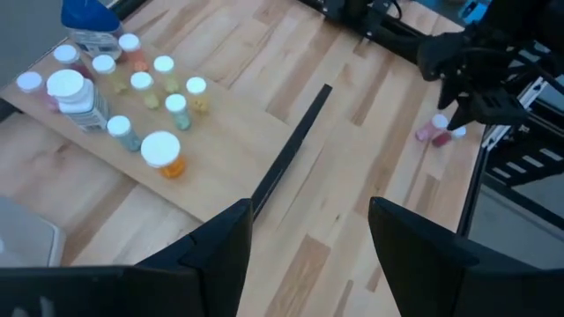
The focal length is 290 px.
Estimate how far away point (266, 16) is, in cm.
60.0
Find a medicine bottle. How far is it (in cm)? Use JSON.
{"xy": [83, 105], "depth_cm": 35.5}
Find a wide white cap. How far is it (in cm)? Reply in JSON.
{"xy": [161, 143], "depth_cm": 34.9}
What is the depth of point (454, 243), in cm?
6.8
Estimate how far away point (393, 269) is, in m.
0.087
